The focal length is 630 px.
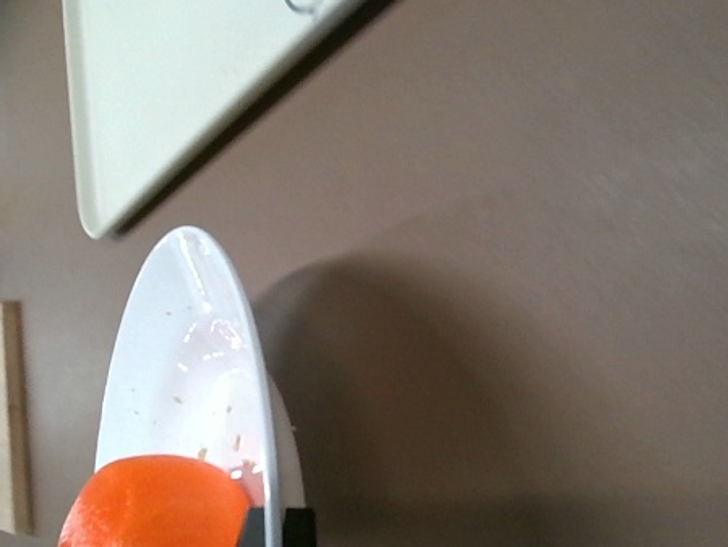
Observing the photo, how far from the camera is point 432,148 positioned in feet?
0.719

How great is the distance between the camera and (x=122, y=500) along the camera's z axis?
7.27 inches

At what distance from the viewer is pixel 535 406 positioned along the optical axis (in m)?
0.185

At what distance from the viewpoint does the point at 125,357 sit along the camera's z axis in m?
0.278

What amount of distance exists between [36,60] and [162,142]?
323 millimetres

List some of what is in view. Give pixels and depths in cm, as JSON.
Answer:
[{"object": "orange", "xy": [146, 536], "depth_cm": 17.5}, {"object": "plate", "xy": [185, 367], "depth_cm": 25.9}]

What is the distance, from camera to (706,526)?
15.0cm

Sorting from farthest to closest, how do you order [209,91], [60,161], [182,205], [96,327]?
[60,161] > [96,327] > [182,205] > [209,91]

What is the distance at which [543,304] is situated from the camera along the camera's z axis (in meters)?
0.185

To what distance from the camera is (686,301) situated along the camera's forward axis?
0.512 feet

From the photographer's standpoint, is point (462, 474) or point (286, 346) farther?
point (286, 346)

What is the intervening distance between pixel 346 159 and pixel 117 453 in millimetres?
171

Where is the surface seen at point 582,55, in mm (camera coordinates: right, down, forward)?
(60, -59, 180)

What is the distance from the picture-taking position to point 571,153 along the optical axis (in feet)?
0.593

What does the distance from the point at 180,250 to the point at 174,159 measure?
4.75 inches

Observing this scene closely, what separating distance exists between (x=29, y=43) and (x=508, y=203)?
0.593 m

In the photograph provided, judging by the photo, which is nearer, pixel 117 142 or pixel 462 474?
pixel 462 474

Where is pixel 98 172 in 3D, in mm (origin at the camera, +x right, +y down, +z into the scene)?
(-192, -72, 446)
